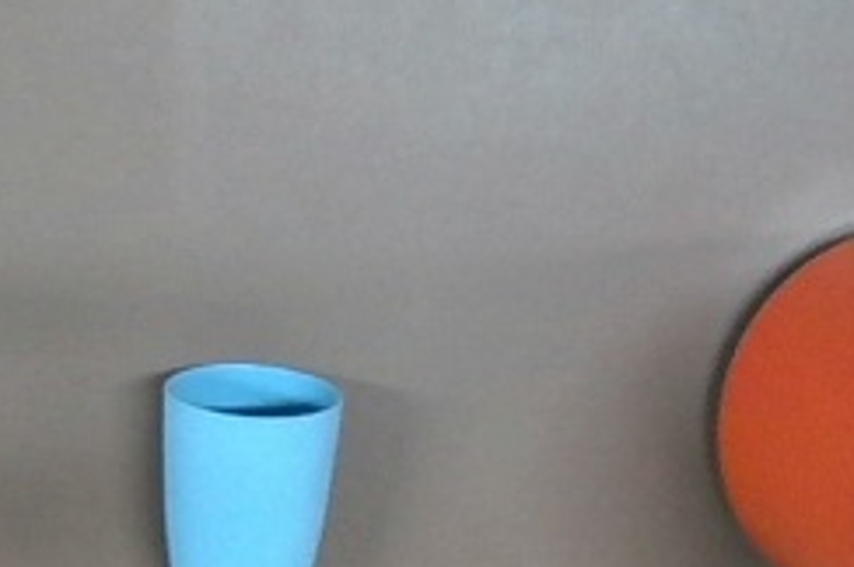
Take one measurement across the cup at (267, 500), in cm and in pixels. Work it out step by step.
Real size ≈ 7.0 cm
Edges: (166, 500), (327, 500)
Apparent size = 327 - 166 = 161 px
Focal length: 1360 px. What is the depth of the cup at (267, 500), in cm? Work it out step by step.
Depth = focal length * real size / apparent size = 1360 * 7.0 / 161 = 59.1 cm
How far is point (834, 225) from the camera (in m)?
0.626
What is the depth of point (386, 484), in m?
0.637
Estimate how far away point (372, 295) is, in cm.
62.2
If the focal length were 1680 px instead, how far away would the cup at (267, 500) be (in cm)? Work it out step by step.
Depth = focal length * real size / apparent size = 1680 * 7.0 / 161 = 73.0 cm
